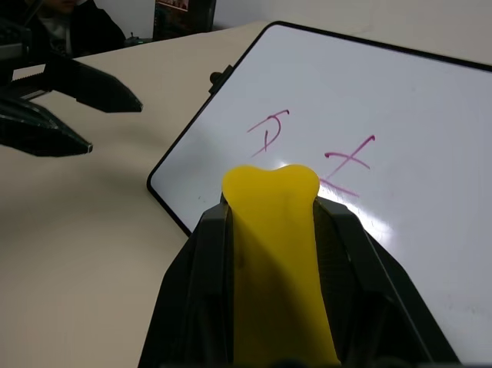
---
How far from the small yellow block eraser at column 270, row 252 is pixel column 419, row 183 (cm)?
12.7 centimeters.

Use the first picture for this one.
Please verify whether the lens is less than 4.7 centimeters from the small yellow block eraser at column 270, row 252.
Nope.

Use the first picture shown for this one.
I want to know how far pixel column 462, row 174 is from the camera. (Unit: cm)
16.7 centimeters.

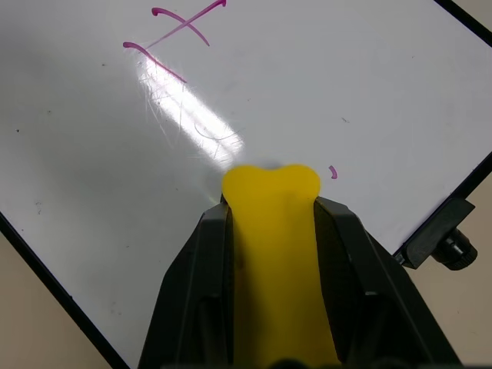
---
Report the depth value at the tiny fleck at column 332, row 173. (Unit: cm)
11.9 centimeters.

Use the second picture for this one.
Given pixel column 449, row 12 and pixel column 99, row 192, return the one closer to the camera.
Pixel column 99, row 192.

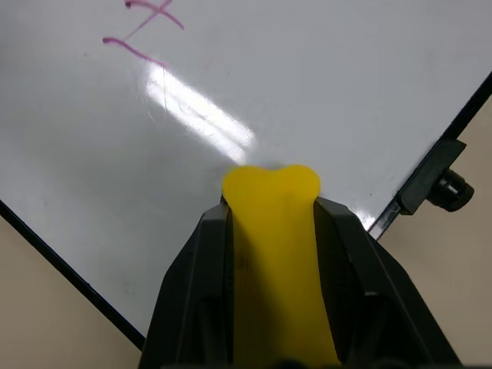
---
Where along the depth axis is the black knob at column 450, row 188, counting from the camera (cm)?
10.3 centimeters.

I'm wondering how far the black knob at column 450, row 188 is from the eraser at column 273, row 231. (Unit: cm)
6.4 centimeters.

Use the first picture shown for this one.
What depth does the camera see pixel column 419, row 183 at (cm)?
17.4 centimeters.

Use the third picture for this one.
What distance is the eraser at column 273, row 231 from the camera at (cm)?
9.2 centimeters.

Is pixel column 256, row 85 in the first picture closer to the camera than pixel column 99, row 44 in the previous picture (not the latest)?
Nope.

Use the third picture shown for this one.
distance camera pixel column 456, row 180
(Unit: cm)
10.3 centimeters.

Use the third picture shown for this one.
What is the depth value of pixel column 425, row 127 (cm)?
10.8 centimeters.

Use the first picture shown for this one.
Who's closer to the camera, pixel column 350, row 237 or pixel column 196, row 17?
Pixel column 350, row 237.

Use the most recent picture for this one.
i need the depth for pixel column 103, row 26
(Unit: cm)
12.9 centimeters.

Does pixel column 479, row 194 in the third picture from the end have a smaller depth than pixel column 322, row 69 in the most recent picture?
Nope.

